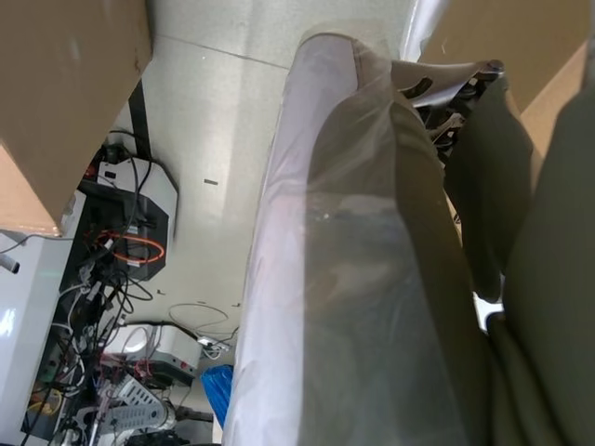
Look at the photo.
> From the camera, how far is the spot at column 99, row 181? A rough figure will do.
945mm.
